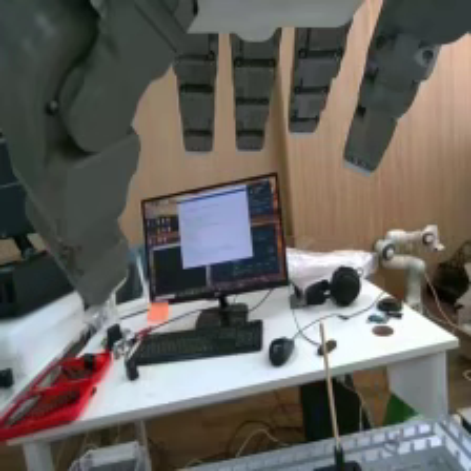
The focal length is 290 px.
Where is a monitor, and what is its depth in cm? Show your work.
Location: (215, 236)
Opposite edges: (147, 259), (285, 244)
Apparent size = sqrt((285 - 147)**2 + (259 - 244)**2) = 139 px
True size ~ 53.9 cm
Distance = focal length * true size / apparent size = 290 * 53.9 / 139 = 112.5 cm
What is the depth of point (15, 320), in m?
1.026
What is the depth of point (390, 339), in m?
0.810
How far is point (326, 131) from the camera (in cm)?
248.5
